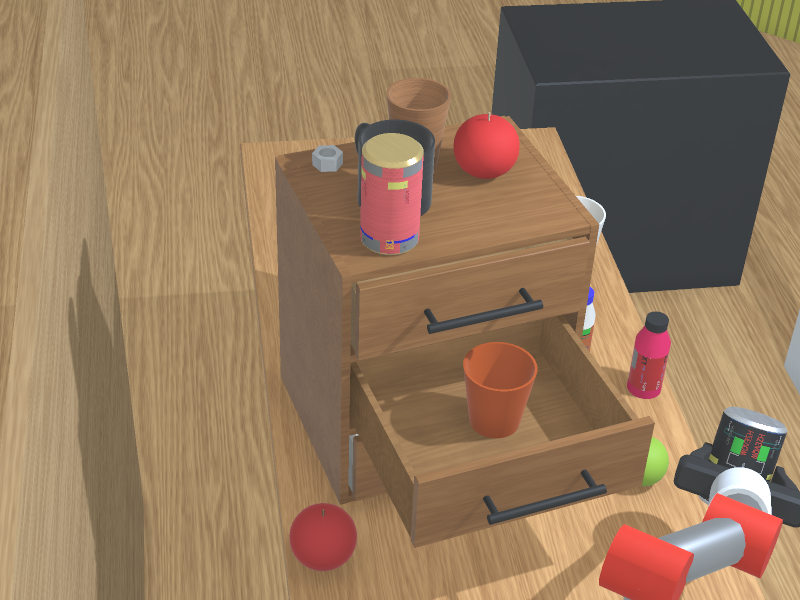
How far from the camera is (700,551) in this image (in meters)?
1.21

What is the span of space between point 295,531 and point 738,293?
2.17 metres

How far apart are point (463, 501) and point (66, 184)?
64.1 cm

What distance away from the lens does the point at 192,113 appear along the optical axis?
161.18 inches

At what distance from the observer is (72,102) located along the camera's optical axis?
1.85 m

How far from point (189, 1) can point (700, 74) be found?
214.0 cm

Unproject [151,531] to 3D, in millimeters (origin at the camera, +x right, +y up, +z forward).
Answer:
(-511, -476, 2818)

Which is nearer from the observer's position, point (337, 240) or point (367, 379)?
point (337, 240)

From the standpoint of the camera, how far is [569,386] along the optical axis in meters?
1.68

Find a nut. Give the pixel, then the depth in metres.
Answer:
(327,158), 1.632 metres

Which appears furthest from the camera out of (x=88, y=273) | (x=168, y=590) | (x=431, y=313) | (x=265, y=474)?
(x=265, y=474)

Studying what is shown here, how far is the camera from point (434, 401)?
1.67 metres

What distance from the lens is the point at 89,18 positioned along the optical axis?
453.6cm

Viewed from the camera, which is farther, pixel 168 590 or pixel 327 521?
pixel 168 590

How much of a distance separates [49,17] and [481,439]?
78.5 centimetres

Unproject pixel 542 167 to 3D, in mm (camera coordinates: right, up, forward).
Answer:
(173, 161, 1664)

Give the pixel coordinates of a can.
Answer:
(391, 193)

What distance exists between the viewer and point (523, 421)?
164.7 centimetres

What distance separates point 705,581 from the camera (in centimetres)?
163.1
